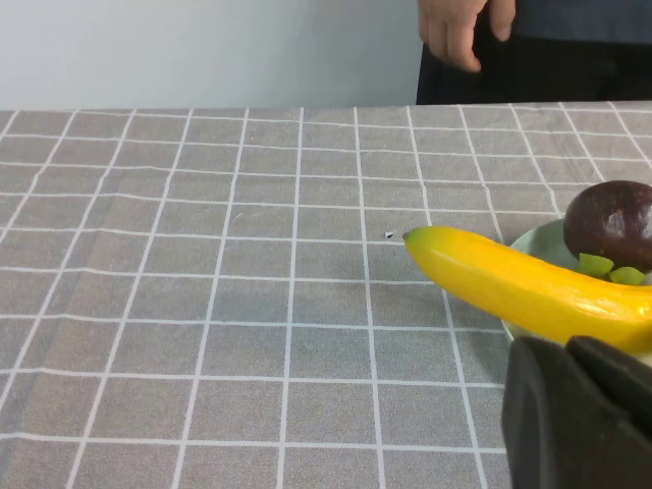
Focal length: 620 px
Q: Where in the image do you see a banana, and how far from the camera (in centimeters)? Return JSON.
A: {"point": [509, 290], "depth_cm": 32.8}
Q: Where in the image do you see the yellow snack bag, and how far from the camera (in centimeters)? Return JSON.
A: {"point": null, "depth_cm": null}
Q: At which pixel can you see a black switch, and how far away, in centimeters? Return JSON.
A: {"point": null, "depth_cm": null}
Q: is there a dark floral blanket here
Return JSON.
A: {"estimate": false}
